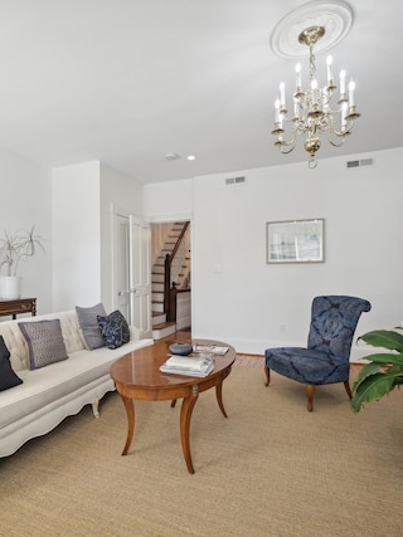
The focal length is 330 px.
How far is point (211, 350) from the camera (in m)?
2.799
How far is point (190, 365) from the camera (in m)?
2.260
